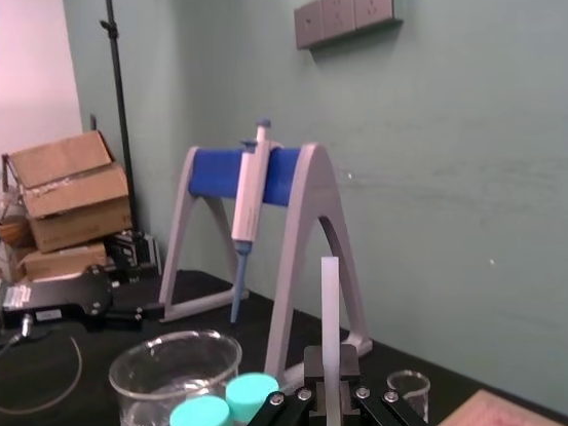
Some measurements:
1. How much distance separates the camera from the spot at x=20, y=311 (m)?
~0.401 m.
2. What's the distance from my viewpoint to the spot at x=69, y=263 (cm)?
~166.5 cm.
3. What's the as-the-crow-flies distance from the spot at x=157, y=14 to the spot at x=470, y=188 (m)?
~1.271 m.
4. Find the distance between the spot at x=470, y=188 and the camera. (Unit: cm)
~67.2 cm.
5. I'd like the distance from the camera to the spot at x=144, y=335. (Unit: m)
~0.613 m.
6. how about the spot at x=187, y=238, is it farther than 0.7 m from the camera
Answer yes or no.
Yes.
